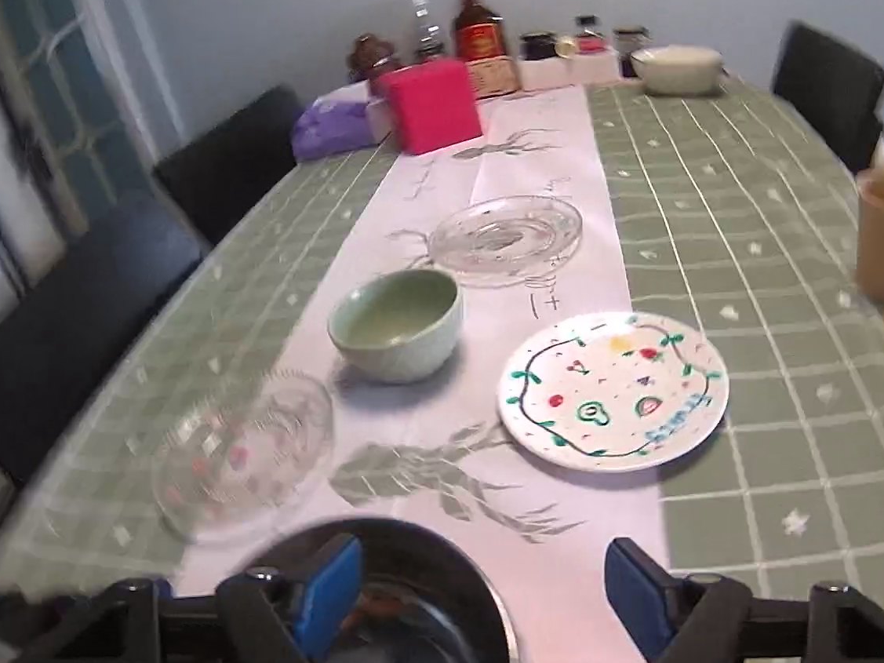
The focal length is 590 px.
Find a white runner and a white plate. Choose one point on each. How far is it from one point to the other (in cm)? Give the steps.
White runner: at (421, 451), depth ~ 36.6 cm
White plate: at (604, 391), depth ~ 36.6 cm
Gap across the image ~ 12.0 cm
Depth gap = 36.6 - 36.6 = 0.0 cm
Straight-line distance = sqrt(gap across the image**2 + depth gap**2) = sqrt(12.0**2 + 0.0**2) = 12.0 cm
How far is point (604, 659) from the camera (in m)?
0.248
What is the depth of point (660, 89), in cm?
79.8
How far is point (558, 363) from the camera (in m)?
0.395
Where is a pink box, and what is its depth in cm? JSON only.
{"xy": [430, 97], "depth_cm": 74.8}
